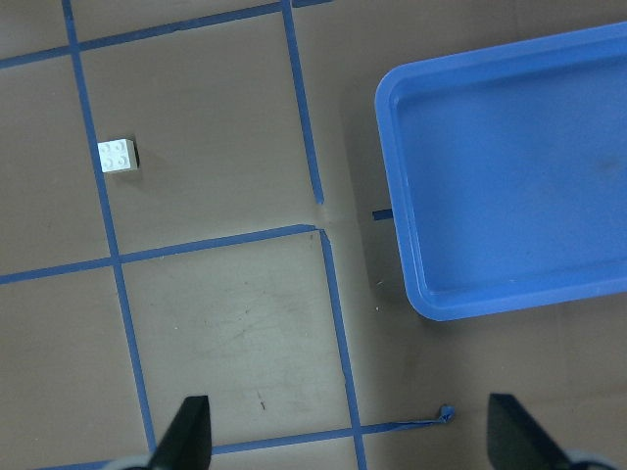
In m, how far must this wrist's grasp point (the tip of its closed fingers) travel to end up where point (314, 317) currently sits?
0.359

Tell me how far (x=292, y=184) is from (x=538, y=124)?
0.272m

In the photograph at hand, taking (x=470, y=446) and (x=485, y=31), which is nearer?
(x=485, y=31)

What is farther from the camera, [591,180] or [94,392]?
[94,392]

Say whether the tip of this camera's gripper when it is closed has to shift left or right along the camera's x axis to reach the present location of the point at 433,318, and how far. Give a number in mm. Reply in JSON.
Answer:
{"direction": "right", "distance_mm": 111}

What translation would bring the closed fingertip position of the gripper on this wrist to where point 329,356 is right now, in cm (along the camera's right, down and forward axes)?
(0.3, 8.0, 35.9)

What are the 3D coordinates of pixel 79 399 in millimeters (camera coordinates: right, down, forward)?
(-282, 193, 541)

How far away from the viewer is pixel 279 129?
19.82 inches

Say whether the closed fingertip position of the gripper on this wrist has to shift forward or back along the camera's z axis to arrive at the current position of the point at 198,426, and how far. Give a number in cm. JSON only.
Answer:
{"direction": "back", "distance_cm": 3.1}

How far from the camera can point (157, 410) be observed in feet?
1.759

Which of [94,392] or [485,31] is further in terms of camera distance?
[94,392]

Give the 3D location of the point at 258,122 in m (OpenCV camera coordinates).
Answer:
(-0.064, -0.127, 0.504)

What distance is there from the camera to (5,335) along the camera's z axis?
21.26 inches

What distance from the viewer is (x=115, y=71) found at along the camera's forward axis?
1.670ft

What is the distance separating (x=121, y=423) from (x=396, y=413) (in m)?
0.324

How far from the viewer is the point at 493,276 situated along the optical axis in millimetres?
500

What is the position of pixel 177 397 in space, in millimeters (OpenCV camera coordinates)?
(-162, 188, 534)

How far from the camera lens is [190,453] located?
0.397ft

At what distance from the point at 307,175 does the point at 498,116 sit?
0.705ft

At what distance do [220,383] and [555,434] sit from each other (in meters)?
0.385

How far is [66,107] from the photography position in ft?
1.691

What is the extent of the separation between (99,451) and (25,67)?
0.458 m

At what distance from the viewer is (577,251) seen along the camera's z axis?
492 mm

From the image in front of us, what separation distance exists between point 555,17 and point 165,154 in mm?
447

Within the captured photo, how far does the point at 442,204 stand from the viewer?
1.630ft
